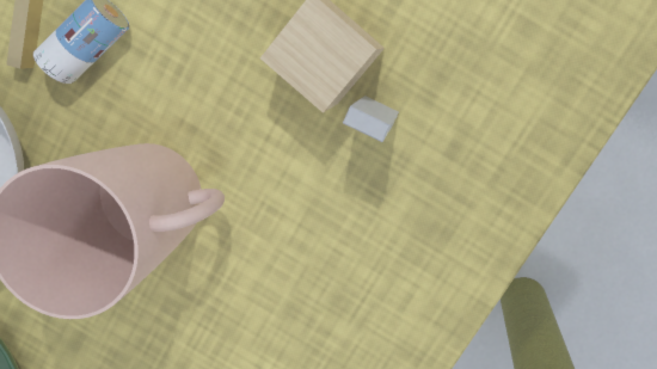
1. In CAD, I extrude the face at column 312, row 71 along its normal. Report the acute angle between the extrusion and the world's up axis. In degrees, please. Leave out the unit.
0
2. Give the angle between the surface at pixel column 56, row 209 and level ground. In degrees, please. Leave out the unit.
86
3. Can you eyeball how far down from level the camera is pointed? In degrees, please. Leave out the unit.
73
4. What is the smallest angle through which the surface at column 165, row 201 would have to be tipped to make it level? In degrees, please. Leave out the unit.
87
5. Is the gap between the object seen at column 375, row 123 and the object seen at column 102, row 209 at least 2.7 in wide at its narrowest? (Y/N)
Y
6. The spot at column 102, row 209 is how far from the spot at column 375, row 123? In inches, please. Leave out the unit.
9.7
